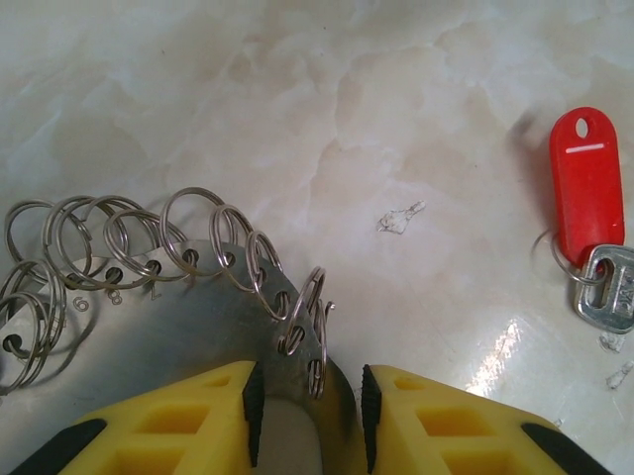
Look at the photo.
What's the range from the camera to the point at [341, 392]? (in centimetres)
10.0 centimetres.
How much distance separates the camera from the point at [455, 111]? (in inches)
4.9 inches.
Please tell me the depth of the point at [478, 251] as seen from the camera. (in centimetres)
11.5 centimetres.
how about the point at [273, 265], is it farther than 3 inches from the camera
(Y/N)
Y.
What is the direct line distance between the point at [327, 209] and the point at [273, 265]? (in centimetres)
2.3 centimetres.
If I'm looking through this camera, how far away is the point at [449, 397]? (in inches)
2.9 inches.
